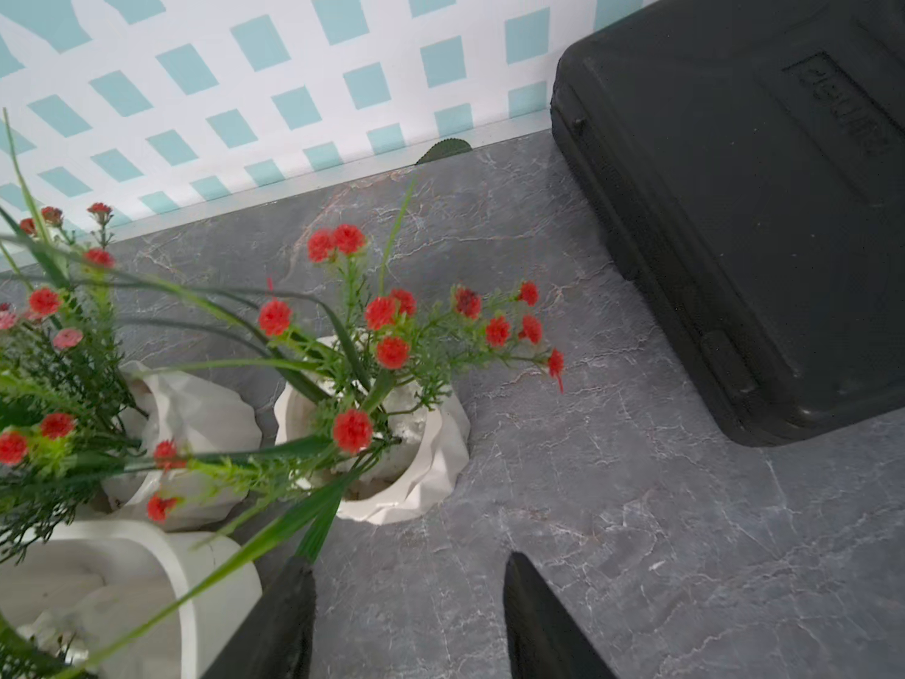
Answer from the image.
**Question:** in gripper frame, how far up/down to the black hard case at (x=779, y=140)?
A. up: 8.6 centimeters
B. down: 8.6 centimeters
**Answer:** A

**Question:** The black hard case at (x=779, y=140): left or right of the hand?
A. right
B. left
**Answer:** A

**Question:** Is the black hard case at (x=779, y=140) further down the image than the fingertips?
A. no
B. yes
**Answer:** A

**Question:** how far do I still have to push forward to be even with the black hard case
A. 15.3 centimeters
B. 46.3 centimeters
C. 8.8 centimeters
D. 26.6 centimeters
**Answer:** A

